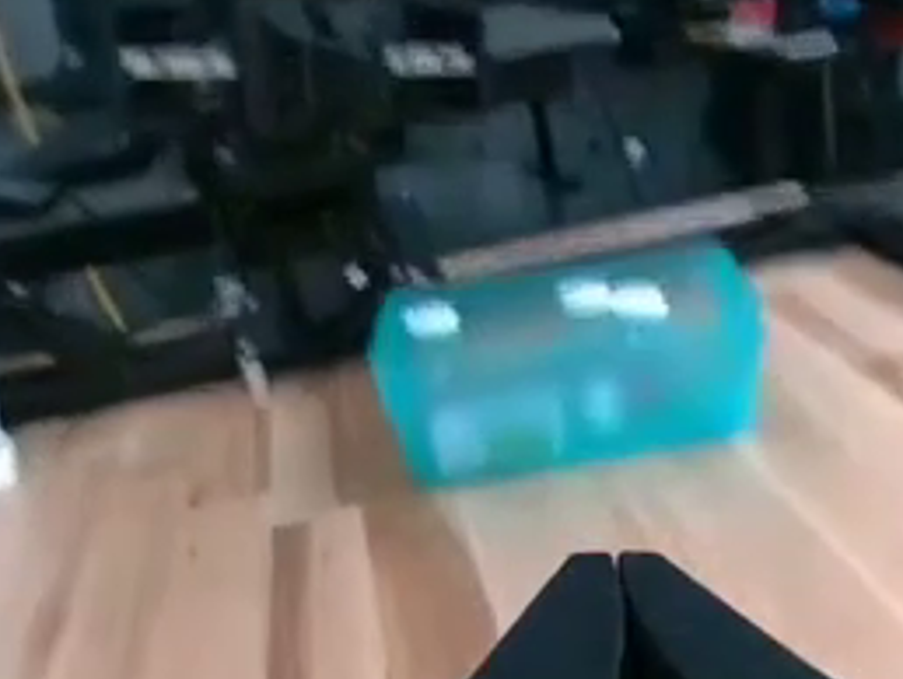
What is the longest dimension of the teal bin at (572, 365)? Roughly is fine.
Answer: 175 mm
